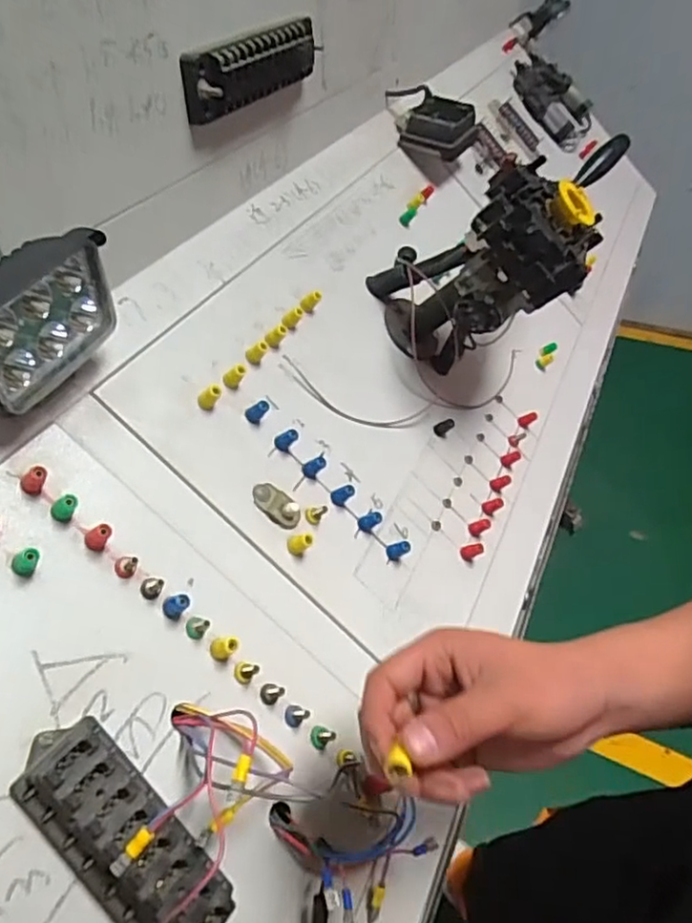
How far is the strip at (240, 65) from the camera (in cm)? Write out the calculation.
Edge pixels: (183, 93), (319, 49)
Real span ≈ 12.6 cm
Apparent span = √((319 − 183)² + (93 − 49)²) = 143 px
Focal length ≈ 640 px
Depth = focal length × real span ÷ apparent span = 640 × 12.6 ÷ 143 = 56.4 cm
